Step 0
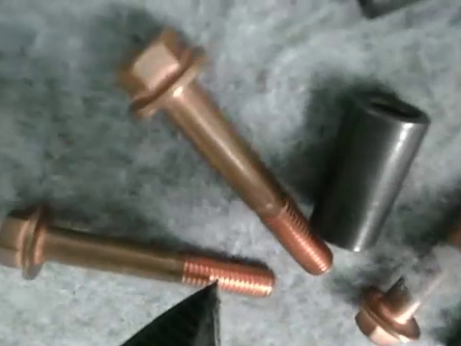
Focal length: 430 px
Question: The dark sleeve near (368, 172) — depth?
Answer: Close to 96 mm.

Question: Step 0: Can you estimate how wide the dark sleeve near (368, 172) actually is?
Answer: roughly 16 mm

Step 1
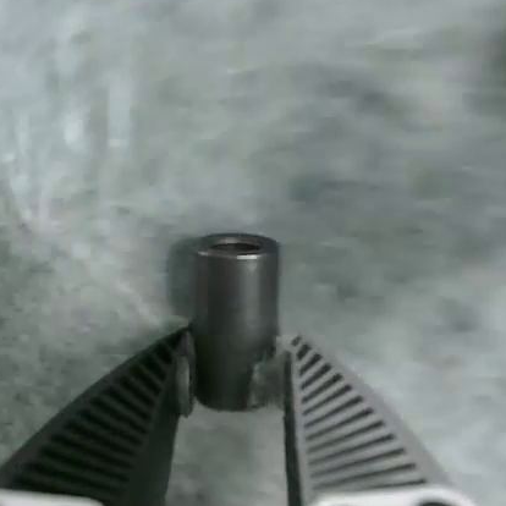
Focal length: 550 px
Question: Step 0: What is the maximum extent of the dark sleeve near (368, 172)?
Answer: I'd say 36 mm.

